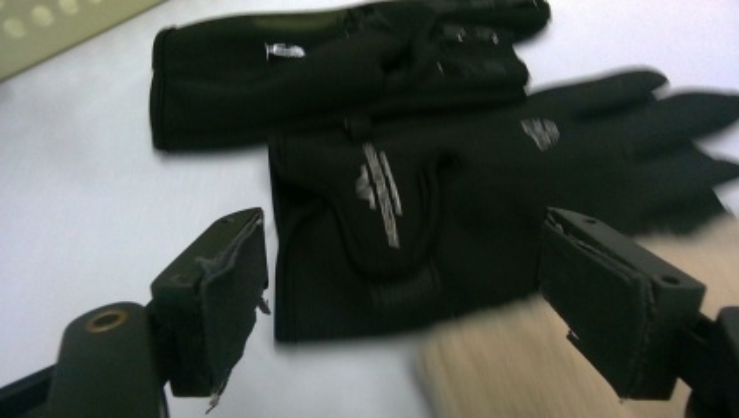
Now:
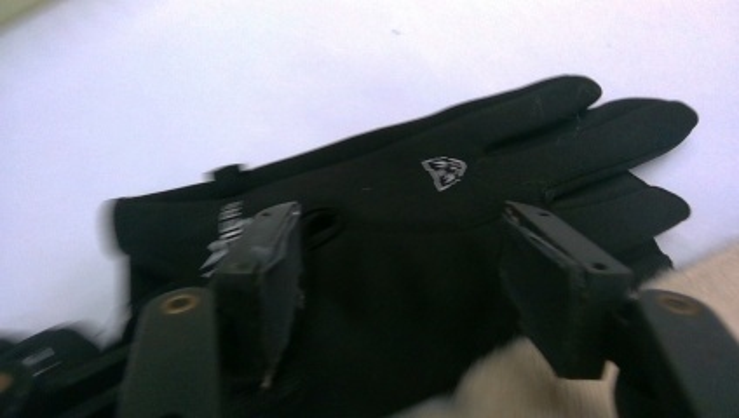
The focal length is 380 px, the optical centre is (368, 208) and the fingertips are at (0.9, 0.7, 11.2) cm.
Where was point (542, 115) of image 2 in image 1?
[619, 99]
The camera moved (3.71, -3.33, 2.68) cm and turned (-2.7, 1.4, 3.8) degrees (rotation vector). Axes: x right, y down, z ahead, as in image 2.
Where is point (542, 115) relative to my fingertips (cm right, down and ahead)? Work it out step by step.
In image 1: (619, 99)
Lens distortion: small
Without the rotation = (619, 99) rotated by (2.7, -1.4, -3.8) degrees = (601, 65)
Disparity in x = 601 - 542 = 59 px
Pixels from centre = 601 - 368 = 233 px
Depth = (focal length · move right - pixels from centre · move ahead) / disparity = (380 · 3.71 - 233 · 2.68) / 59 = (1409.8 - 624.44) / 59 = 785.36 / 59 = 13.3 cm
Right of the camera = (x - centre x) · depth / focal length = (542 - 368) · 13.3 / 380 = 6.1 cm
Down from the camera = (y - centre y) · depth / focal length = (115 - 208) · 13.3 / 380 = -3.3 cm
From the fingertips = (right, down, depth) - fingertips = (6.1, -3.3, 13.3) - (0.9, 0.7, 11.2) = (5.2, -4.0, 2.1) cm
Between the fingers? no
